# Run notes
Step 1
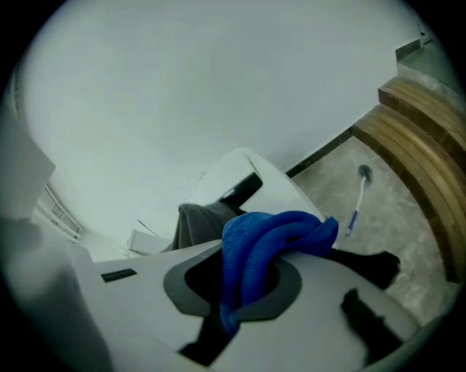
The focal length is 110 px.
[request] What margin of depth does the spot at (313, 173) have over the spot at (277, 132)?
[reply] 150 millimetres
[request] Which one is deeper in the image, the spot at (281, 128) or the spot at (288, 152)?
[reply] The spot at (288, 152)
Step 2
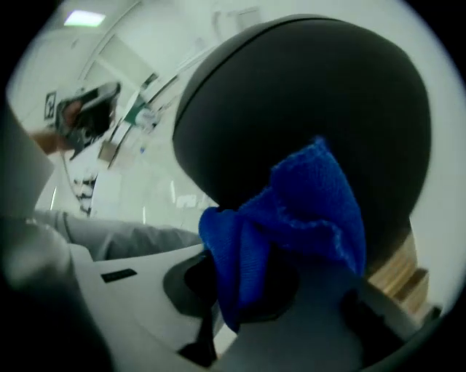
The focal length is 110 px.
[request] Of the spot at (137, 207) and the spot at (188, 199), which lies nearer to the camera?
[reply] The spot at (188, 199)
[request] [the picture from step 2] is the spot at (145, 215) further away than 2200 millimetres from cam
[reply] No
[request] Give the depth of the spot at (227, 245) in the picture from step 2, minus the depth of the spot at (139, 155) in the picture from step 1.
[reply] -405 millimetres
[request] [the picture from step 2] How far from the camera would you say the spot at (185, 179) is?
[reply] 970 millimetres
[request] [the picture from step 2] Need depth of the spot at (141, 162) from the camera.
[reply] 1527 millimetres
